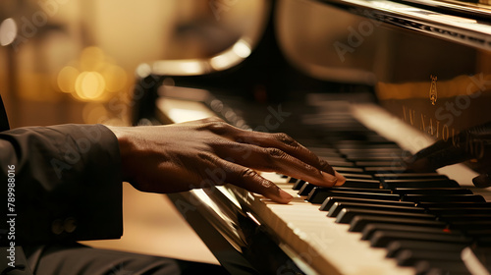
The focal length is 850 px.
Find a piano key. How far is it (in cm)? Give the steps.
Pixel: (389, 214)
Opposite edges: (338, 214), (434, 215)
Size in the image = √((434 − 338)² + (215 − 214)²) = 96 px
Physical size ≈ 7.5 cm
Depth = focal length × physical size ÷ size in the image = 850 × 7.5 ÷ 96 = 66.4 cm
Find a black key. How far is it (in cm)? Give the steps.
Pixel: (371, 207)
Opposite edges: (329, 209), (423, 208)
Size in the image = √((423 − 329)² + (209 − 208)²) = 94 px
Physical size ≈ 7.5 cm
Depth = focal length × physical size ÷ size in the image = 850 × 7.5 ÷ 94 = 67.8 cm
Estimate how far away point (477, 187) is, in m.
0.68
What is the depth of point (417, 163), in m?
0.77
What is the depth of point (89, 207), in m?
0.72
